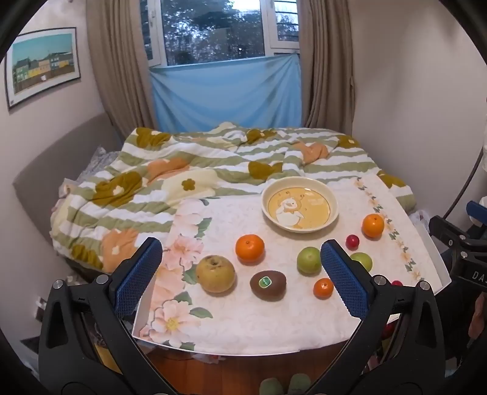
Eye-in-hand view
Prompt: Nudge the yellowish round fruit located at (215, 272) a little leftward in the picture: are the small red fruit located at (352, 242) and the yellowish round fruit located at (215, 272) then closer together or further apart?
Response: further apart

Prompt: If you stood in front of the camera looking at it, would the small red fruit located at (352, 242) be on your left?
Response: yes

